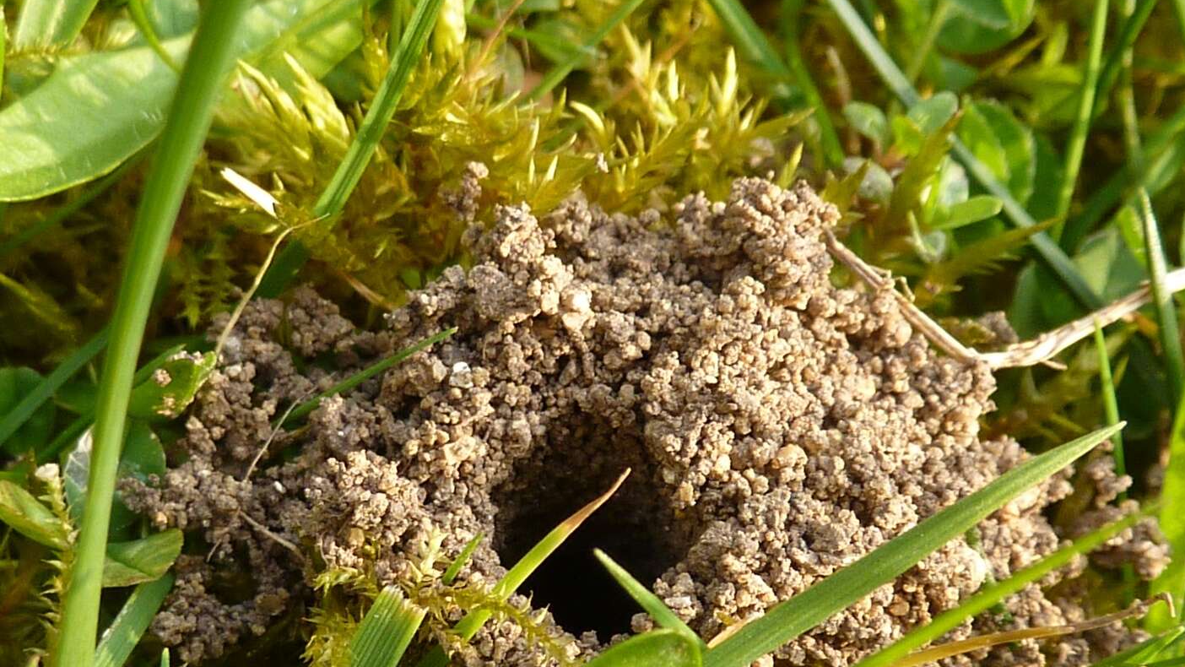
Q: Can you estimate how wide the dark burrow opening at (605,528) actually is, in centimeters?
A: The dark burrow opening at (605,528): about 1.2 cm.
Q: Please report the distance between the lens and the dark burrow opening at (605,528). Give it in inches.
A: About 4.4 in.
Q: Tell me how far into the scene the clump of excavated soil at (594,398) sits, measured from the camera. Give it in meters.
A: Roughly 0.104 m.
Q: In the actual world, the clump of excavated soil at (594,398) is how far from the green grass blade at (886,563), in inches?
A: I'd say 0.9 in.
